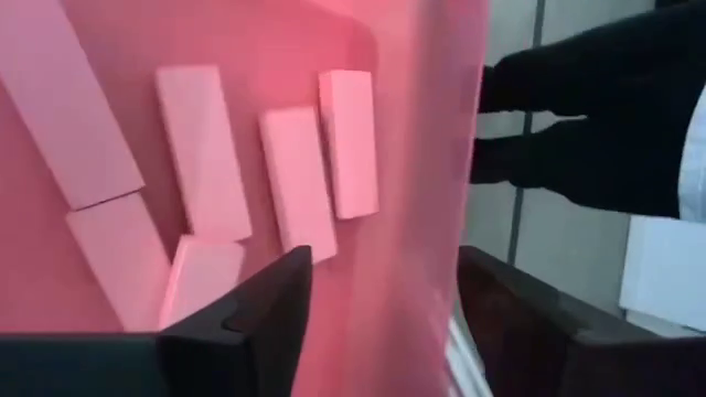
**Question:** If a caption for this image read 'the small pink block at (194,110) is on the left, the pink rectangular block at (47,77) is on the right', would the caption contain an error?
**Answer:** yes

**Question:** Measuring horizontal pixel position from the image's left edge, is the pink rectangular block at (47,77) nearer to that edge than the small pink block at (194,110)?
**Answer:** yes

